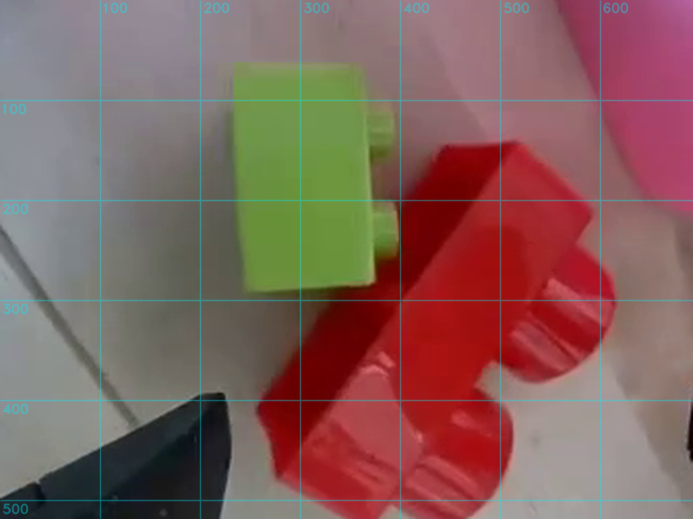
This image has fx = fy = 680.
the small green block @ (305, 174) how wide 2 centimetres
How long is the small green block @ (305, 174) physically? 3 centimetres
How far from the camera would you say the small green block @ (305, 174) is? 10 centimetres
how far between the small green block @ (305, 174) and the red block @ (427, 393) 4 centimetres
